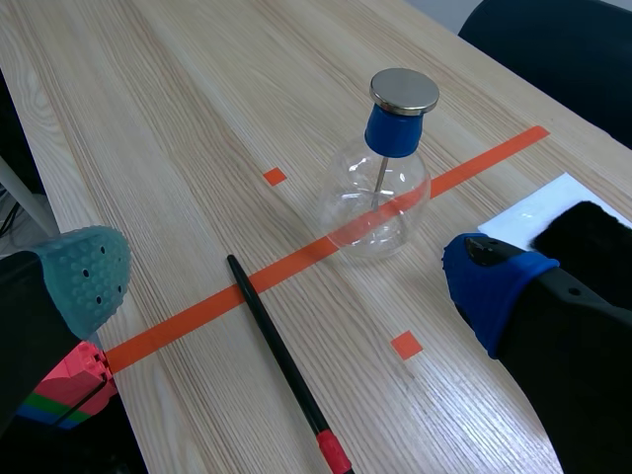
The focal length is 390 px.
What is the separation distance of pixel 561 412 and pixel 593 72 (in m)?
0.633

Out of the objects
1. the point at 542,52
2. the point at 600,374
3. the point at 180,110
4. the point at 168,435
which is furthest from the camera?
the point at 542,52

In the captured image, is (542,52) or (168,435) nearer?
(168,435)

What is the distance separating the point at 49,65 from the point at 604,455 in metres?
0.659

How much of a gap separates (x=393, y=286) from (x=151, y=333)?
21.0cm

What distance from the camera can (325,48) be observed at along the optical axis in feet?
1.824

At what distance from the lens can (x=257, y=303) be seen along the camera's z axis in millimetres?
324

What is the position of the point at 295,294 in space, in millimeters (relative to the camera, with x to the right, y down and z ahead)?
(-23, 53, 341)

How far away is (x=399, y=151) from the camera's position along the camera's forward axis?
28.0cm

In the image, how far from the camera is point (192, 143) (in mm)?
438

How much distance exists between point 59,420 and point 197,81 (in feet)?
1.324

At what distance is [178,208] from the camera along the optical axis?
0.387m

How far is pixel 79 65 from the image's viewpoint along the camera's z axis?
510mm

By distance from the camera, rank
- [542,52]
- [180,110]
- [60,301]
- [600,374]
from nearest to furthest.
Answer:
[600,374]
[60,301]
[180,110]
[542,52]

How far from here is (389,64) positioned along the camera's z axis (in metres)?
0.541

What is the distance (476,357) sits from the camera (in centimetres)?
31.7

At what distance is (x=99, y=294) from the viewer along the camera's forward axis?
0.098m

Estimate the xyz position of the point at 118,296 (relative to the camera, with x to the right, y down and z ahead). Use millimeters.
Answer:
(-56, 17, 105)

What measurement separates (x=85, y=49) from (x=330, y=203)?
1.471 feet

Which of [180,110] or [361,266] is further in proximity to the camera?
[180,110]

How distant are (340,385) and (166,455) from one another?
13.3cm

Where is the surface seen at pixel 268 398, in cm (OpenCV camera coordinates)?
(-4.1, 12.4, 29.3)

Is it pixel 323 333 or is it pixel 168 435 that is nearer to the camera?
pixel 168 435
